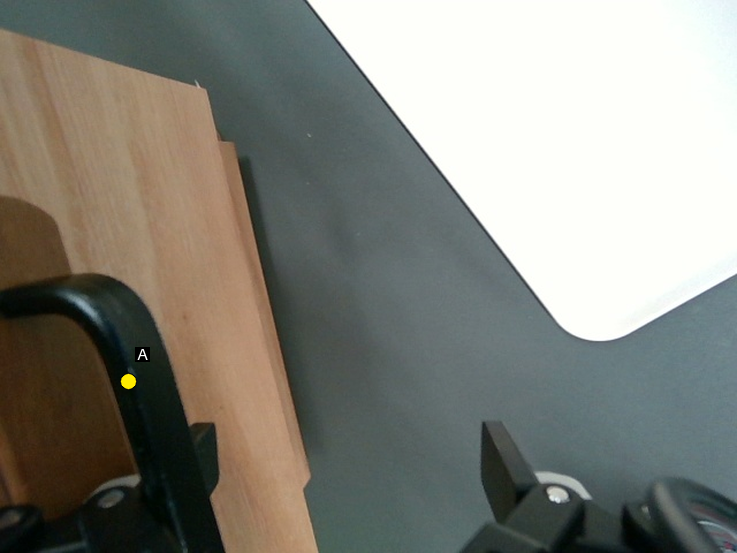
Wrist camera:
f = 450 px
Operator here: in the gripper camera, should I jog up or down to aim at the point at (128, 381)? up
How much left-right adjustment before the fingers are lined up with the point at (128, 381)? left: 4.3 centimetres
